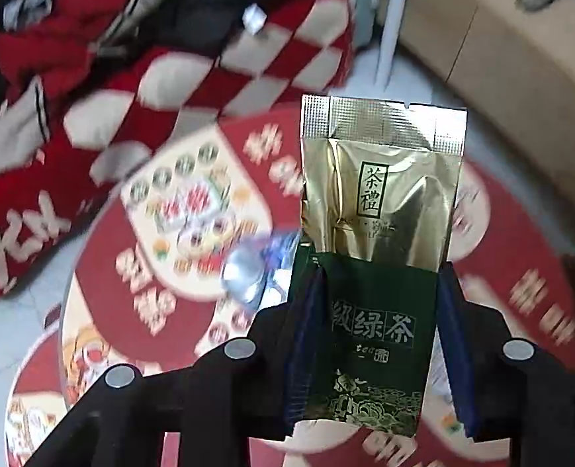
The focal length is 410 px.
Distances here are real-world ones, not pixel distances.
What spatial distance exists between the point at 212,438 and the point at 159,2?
770 millimetres

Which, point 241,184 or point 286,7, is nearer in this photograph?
point 241,184

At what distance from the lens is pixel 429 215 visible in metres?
0.105

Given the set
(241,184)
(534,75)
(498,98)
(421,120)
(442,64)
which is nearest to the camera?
(421,120)

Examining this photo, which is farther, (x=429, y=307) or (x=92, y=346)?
(x=92, y=346)

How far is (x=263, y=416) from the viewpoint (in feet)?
0.228

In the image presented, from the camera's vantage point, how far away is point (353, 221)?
0.373 ft

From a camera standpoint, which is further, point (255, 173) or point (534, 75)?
point (534, 75)

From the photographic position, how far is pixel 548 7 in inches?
23.76

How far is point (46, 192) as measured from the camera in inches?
27.69

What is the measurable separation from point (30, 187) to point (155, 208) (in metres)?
0.405

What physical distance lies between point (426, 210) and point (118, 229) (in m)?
0.422

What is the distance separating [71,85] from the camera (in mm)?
602

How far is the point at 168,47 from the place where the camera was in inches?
27.70

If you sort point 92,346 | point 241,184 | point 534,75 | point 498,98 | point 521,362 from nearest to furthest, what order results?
point 521,362 < point 92,346 < point 241,184 < point 534,75 < point 498,98

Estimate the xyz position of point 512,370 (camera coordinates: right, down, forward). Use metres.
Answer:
(0.041, 0.028, 0.067)

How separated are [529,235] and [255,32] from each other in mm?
610

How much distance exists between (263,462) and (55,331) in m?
0.306

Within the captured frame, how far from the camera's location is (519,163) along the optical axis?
3.160ft

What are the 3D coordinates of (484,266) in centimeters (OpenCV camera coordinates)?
(21.8, 4.3, 42.0)

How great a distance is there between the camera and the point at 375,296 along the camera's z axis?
11.4 cm

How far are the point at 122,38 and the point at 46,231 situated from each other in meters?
0.433

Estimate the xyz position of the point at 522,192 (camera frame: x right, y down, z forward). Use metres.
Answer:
(0.607, -0.093, 0.930)
